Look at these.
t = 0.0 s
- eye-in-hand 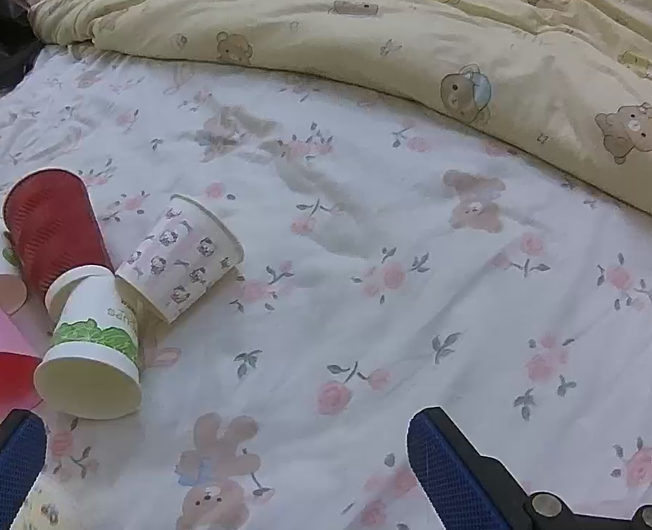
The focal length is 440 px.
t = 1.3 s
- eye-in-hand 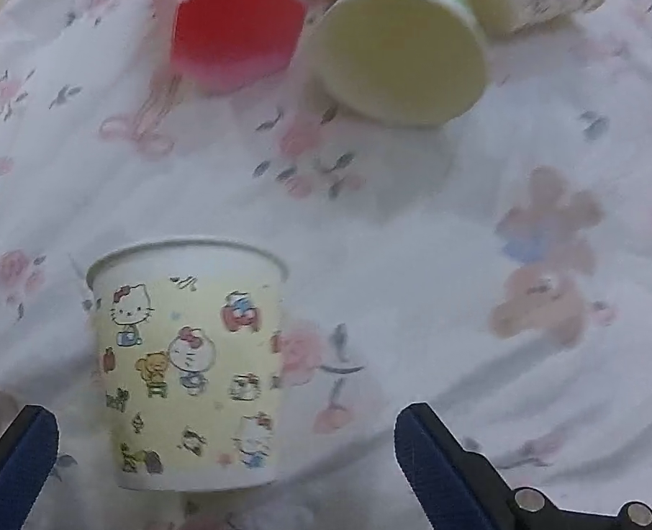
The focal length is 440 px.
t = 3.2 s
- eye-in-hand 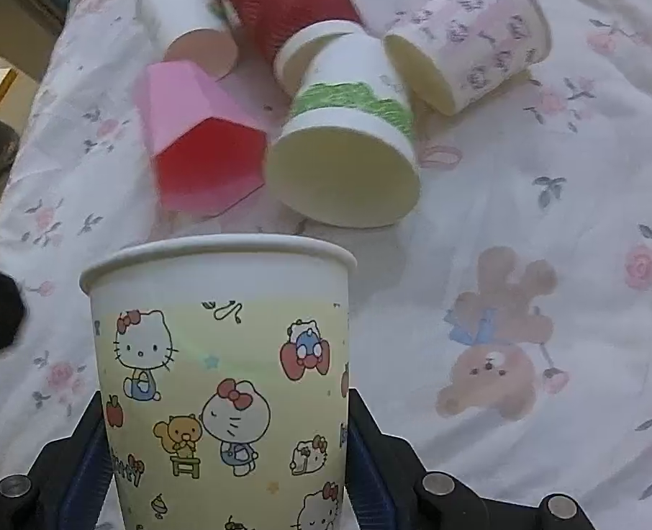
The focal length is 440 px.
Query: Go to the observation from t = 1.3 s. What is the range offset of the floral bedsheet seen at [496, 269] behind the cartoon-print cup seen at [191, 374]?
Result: Roughly 5.5cm
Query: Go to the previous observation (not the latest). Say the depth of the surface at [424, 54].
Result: Roughly 15.7cm
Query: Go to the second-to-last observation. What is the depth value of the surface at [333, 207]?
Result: Roughly 18.7cm
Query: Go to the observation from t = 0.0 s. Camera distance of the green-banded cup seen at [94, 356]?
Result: Roughly 22.6cm
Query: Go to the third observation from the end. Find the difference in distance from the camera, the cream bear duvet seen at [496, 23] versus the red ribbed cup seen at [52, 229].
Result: Roughly 12.8cm
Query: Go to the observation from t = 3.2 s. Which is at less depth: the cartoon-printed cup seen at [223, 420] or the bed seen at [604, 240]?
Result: The cartoon-printed cup
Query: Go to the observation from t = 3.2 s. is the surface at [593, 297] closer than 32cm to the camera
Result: Yes
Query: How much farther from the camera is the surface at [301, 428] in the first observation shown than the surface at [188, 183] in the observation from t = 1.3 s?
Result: 5.5cm
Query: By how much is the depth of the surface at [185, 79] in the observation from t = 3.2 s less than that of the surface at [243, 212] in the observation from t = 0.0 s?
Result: 13.7cm
